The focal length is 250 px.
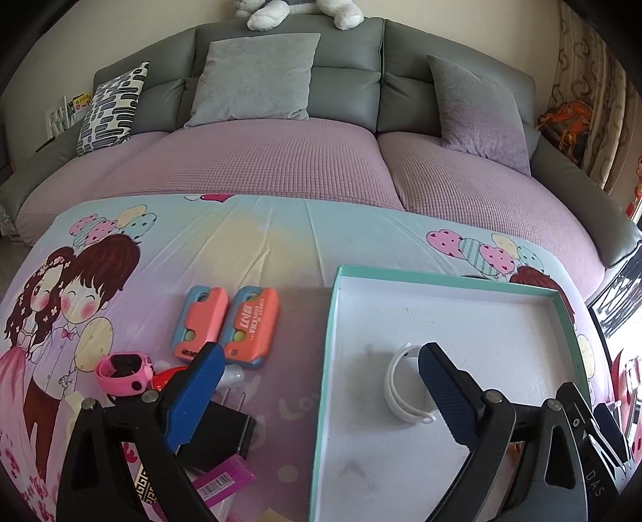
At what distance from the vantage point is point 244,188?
1.212ft

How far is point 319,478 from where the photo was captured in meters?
0.126

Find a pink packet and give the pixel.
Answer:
(225, 482)

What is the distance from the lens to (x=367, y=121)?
73.5 cm

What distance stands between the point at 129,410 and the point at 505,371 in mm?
272

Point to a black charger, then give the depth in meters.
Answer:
[221,430], 0.127 meters

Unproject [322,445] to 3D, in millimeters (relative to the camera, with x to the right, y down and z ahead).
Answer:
(2, 115, 141)

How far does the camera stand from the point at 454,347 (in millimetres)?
193

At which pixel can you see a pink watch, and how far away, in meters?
(124, 372), 0.139 meters

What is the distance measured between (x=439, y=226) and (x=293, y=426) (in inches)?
12.05

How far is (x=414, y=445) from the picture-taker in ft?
0.462

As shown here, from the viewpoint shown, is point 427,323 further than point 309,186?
No

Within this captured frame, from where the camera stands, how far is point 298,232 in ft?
0.924

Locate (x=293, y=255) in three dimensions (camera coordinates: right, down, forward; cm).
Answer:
(-2.8, -2.2, 25.6)

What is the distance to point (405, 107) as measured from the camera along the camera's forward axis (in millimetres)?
670

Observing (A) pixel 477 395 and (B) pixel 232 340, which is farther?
(B) pixel 232 340

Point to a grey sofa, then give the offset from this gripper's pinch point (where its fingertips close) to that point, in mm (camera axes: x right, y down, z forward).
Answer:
[281, 161], offset (-72, -253, 295)

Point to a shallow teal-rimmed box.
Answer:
[333,321]

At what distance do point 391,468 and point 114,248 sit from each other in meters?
0.389

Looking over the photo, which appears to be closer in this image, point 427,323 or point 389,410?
point 389,410

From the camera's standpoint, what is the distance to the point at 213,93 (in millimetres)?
558

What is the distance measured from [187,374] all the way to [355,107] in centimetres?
89.1

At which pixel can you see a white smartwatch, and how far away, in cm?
[401,382], 17.3 cm
